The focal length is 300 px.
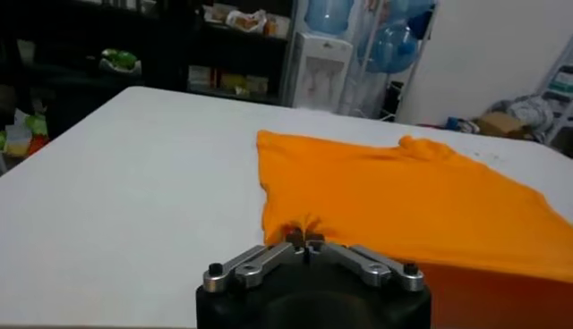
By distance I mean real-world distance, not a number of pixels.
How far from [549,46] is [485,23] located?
1.988 ft

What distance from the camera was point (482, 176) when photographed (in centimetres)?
58.9

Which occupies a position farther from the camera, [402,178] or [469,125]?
[469,125]

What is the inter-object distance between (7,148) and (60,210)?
5.177 feet

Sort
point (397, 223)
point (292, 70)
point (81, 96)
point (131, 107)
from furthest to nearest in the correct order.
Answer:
point (292, 70) > point (81, 96) > point (131, 107) > point (397, 223)

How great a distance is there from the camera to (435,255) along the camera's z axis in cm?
35.7

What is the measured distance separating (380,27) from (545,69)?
5.286 ft

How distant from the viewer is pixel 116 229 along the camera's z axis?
1.041 feet

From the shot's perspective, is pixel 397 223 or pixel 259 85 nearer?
pixel 397 223

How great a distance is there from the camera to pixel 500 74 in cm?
229.9

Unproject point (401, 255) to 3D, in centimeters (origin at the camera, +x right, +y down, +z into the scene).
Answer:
(13.3, 10.5, 34.8)

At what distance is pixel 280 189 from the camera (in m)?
0.434

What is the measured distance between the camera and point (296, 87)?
177.5cm

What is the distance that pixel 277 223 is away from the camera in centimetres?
36.2

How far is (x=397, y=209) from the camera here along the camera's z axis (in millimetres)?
440

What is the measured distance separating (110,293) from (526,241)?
527mm

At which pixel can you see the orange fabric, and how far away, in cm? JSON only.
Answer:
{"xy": [403, 197], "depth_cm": 47.5}

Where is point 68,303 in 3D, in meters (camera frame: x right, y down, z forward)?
(-0.183, 0.113, 0.241)
